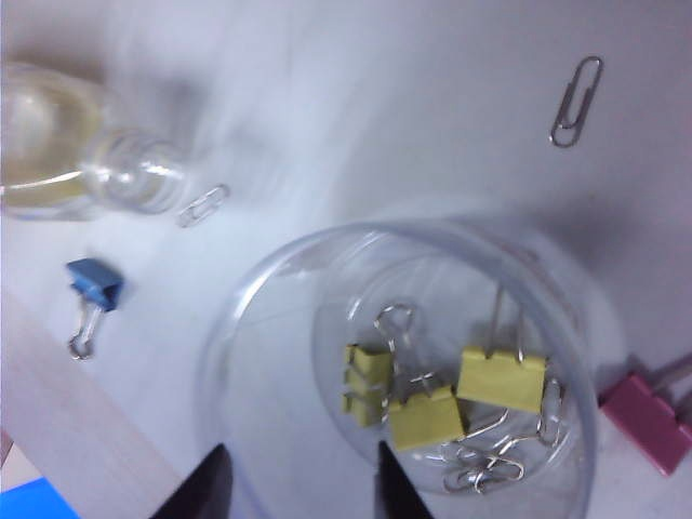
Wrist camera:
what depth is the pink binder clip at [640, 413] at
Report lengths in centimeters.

roughly 14.9 cm

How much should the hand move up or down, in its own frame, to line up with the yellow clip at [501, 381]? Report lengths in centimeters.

down by 3.4 cm

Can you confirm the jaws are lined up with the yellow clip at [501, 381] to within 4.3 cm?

nope

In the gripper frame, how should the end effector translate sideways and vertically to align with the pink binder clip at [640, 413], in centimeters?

right by 9.5 cm and down by 3.6 cm

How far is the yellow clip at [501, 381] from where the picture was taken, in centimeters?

roughly 15.8 cm

